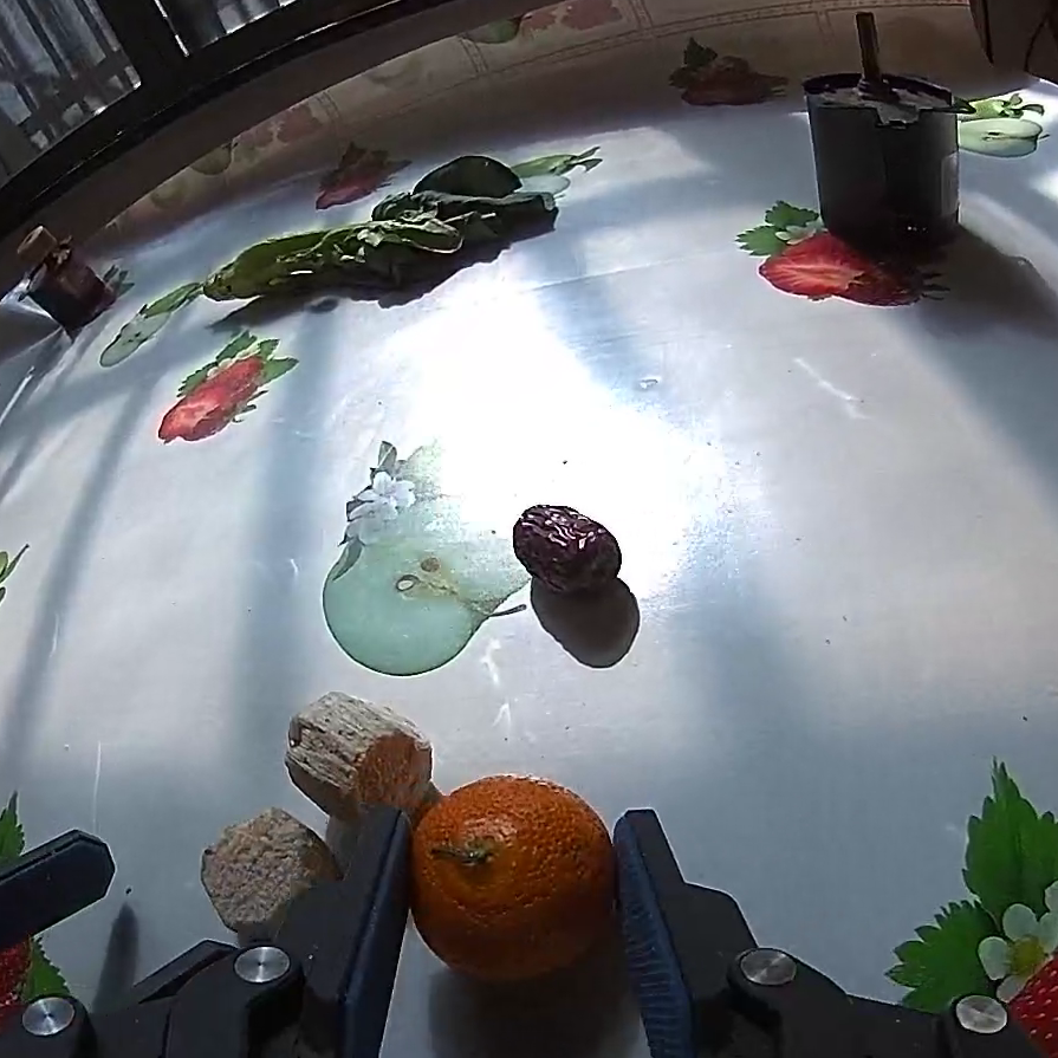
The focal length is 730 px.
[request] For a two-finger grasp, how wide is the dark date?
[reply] roughly 18 millimetres
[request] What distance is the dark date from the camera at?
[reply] roughly 156 millimetres
